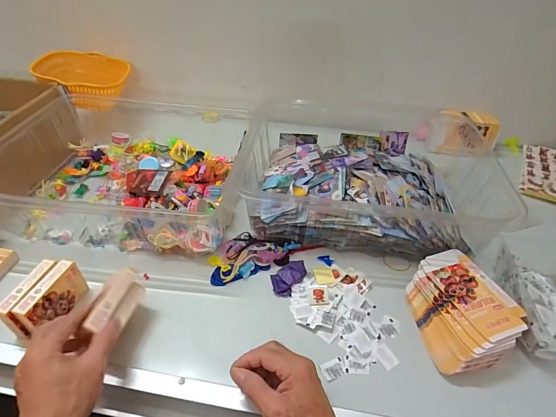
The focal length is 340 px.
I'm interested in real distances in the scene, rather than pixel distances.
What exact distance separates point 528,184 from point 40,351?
0.934 meters

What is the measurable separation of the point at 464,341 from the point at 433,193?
0.894 ft

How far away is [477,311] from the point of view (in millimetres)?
450

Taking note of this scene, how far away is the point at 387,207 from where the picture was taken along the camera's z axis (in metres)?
0.573

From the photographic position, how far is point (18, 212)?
600 millimetres

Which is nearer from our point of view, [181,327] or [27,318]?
[27,318]

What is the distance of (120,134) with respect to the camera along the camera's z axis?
76.2cm

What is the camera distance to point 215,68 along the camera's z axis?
1.189 m

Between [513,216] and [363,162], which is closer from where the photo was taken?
[513,216]

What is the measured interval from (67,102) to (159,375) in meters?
0.633

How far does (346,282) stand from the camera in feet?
1.795

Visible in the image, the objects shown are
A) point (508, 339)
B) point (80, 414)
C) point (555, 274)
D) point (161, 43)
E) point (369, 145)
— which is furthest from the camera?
point (161, 43)

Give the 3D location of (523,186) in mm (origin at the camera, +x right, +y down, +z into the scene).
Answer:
(555, -50, 770)

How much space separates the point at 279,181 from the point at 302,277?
7.20 inches

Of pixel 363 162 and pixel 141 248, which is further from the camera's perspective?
pixel 363 162

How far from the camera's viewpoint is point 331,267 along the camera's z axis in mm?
568

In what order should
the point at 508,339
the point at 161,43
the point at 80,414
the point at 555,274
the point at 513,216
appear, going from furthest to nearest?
the point at 161,43 → the point at 555,274 → the point at 513,216 → the point at 508,339 → the point at 80,414

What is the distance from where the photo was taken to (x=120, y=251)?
59.3 centimetres

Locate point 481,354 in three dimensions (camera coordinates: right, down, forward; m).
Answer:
(0.246, 0.177, 0.410)

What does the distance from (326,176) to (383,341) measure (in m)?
0.291

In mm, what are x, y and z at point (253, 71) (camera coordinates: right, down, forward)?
(-84, -477, 1190)

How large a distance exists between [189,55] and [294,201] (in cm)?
84.0

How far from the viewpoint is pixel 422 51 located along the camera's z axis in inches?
36.89
